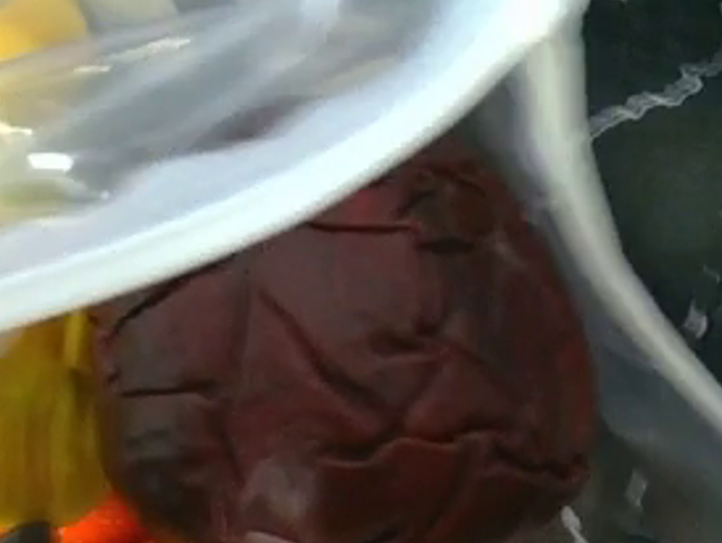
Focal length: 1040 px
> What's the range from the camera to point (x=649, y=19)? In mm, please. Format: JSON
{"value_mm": 173}
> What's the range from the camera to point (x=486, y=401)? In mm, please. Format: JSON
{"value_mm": 131}
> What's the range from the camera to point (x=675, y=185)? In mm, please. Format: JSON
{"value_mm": 171}
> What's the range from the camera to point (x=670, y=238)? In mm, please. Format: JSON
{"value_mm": 172}
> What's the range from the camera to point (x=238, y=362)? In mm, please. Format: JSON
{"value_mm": 132}
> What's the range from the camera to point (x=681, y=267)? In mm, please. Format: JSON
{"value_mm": 171}
